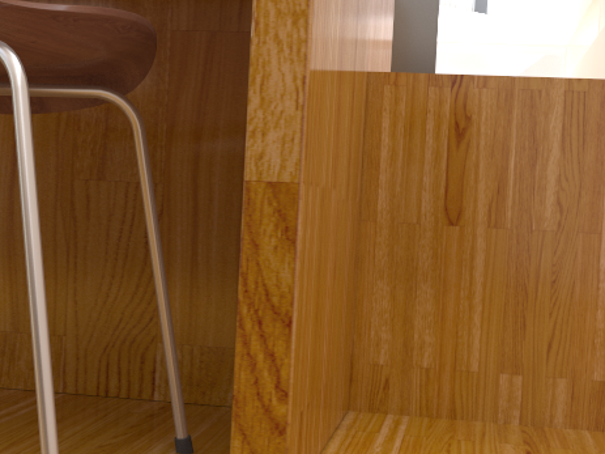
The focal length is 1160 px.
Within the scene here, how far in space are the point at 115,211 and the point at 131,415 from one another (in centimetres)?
26

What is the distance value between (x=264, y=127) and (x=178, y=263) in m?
0.51

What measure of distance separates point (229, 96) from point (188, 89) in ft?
0.17

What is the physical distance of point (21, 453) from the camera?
1.09 meters

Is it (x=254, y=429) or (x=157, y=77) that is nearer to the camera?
(x=254, y=429)

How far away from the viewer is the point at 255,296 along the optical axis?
940 mm

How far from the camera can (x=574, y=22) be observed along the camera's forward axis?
25.4 ft

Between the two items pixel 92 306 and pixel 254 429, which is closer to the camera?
pixel 254 429

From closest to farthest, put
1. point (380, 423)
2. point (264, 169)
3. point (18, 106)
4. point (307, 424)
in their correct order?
point (18, 106) → point (264, 169) → point (307, 424) → point (380, 423)

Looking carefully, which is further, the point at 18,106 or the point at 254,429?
the point at 254,429

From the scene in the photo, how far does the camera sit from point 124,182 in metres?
1.42

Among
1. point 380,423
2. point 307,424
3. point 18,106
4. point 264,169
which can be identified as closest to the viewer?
point 18,106

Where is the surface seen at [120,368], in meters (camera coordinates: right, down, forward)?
(-0.23, 0.17, 1.42)

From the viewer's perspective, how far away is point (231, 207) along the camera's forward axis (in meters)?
1.40

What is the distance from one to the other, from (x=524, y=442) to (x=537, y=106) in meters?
0.40

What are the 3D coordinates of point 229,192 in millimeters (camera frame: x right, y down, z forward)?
(-89, -41, 1402)

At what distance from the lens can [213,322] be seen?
4.62 ft

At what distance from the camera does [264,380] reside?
94 cm

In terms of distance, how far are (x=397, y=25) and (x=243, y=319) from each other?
3085 mm

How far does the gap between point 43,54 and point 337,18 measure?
304mm

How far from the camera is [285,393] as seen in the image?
0.94m

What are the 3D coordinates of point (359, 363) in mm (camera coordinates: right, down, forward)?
(70, 167, 1421)

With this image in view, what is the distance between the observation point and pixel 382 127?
4.64ft
